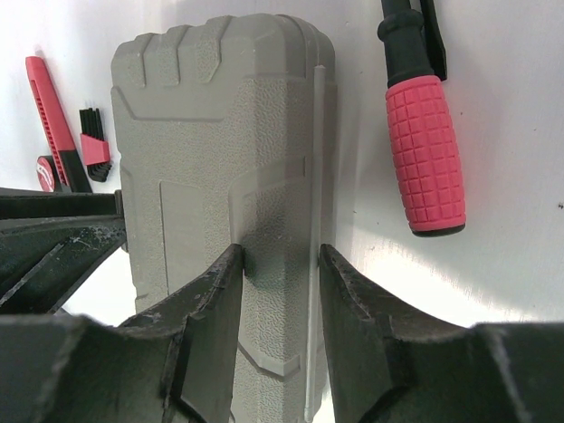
Operator: Distance to the case at 212,129 exceeds distance to the screwdriver at 425,147 by how much?
A: 16 millimeters B: 9 millimeters C: 27 millimeters D: 46 millimeters
Robot: C
Operator: Distance to pixel 379,226 exceeds distance to pixel 149,317 by how much?
A: 82 millimeters B: 54 millimeters
Robot: A
Operator: Distance to pixel 278,309 exceeds distance to pixel 227,334 by how much?
A: 94 millimeters B: 50 millimeters
Robot: B
Operator: Distance to pixel 137,205 exceeds distance to pixel 329,181 by how much?
A: 38 millimeters B: 95 millimeters C: 24 millimeters D: 60 millimeters
Robot: A
Operator: What distance separates pixel 363,130 from the camera?
A: 153 millimeters B: 70 millimeters C: 14 millimeters D: 32 millimeters
Robot: A
Operator: Please estimate how far the case at 212,129 lies from pixel 149,317.
A: 26 millimeters B: 169 millimeters C: 49 millimeters D: 91 millimeters
Robot: D
Operator: Can you estimate how far the screwdriver at 425,147 is from pixel 278,309?
A: 140 millimeters B: 86 millimeters
Robot: B
Operator: I need the actual distance from pixel 329,181 to pixel 137,205, not the on-screen one.
A: 108 millimeters B: 181 millimeters
Robot: A
